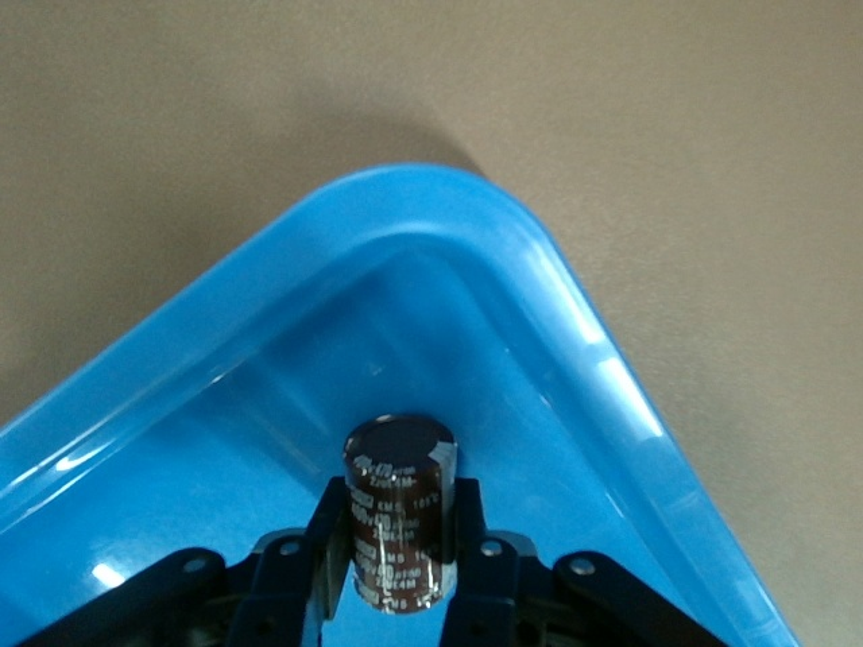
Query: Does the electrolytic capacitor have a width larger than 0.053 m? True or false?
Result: False.
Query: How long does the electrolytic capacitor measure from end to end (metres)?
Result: 0.053
